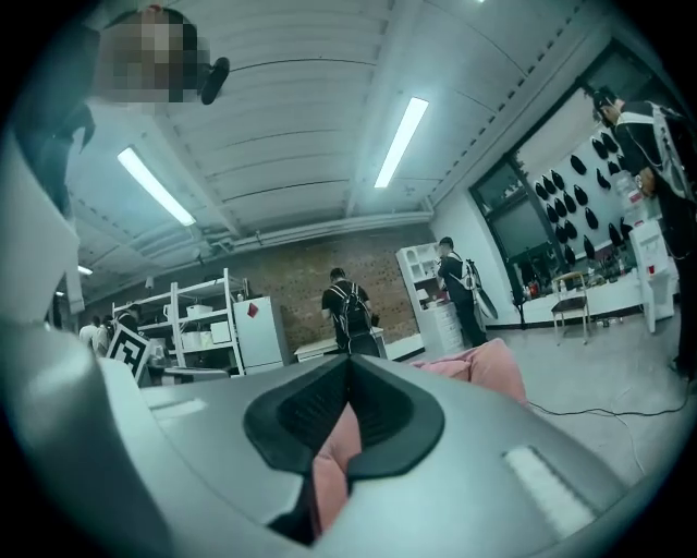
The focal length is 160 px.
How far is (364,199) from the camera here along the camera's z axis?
9.182 ft

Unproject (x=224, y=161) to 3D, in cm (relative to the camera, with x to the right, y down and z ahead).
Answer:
(-142.9, -125.9, 136.6)

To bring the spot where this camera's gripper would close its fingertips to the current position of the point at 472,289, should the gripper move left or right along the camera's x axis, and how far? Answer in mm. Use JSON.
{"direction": "right", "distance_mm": 1584}

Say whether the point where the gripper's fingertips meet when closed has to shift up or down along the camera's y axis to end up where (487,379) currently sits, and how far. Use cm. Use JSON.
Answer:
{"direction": "down", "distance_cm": 23.6}

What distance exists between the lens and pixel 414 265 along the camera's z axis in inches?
110.75

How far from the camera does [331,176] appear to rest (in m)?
2.12

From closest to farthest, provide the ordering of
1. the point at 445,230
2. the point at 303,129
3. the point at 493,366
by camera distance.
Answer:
1. the point at 493,366
2. the point at 303,129
3. the point at 445,230

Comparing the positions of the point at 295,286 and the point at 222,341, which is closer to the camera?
the point at 222,341

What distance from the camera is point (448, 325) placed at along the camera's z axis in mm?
2257

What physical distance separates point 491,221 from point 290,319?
3.83m

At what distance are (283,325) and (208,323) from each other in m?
1.16

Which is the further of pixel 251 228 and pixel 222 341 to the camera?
pixel 251 228

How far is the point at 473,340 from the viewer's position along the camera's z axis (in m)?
1.89

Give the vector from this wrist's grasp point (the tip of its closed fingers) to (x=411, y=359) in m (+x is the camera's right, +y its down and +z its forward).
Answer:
(1.013, 1.396, 2.391)

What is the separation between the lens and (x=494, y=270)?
85.94 inches

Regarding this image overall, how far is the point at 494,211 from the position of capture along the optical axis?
2.17 m

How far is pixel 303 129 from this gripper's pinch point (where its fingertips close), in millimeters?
2065

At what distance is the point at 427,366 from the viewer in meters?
0.47

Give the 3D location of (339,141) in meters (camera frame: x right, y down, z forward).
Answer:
(-0.143, -1.549, 1.618)

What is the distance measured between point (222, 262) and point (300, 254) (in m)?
1.50

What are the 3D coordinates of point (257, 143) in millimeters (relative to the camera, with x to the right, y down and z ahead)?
(-1000, -1385, 1335)

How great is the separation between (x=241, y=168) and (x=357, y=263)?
7.506ft

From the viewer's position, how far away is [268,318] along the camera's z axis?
1944 millimetres

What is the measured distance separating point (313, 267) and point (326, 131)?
2.04 m

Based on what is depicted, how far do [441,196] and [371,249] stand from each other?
1.75 m

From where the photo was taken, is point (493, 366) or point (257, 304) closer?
point (493, 366)

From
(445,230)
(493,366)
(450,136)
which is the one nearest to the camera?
(493,366)
